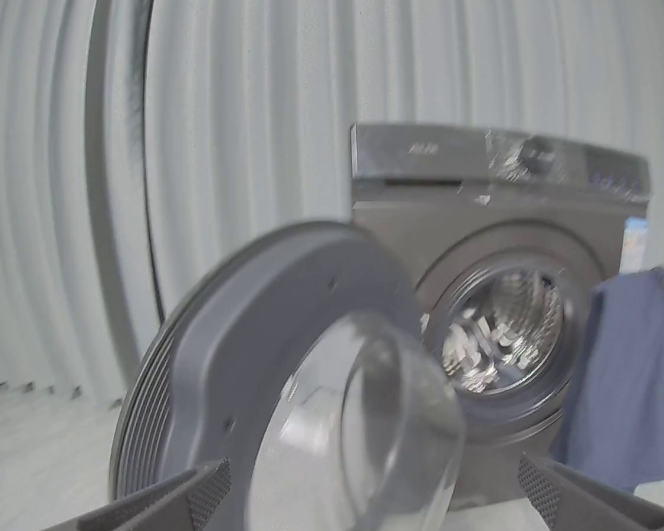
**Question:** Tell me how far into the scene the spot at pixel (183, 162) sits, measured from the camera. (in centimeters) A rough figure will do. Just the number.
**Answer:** 98

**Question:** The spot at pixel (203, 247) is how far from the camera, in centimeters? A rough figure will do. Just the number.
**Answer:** 105

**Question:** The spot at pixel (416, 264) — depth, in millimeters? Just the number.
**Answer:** 475

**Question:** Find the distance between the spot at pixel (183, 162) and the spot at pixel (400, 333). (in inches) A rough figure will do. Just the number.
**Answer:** 38

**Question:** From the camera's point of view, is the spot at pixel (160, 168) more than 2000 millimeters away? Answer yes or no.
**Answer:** No.

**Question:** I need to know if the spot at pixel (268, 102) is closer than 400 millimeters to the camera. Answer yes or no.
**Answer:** No.

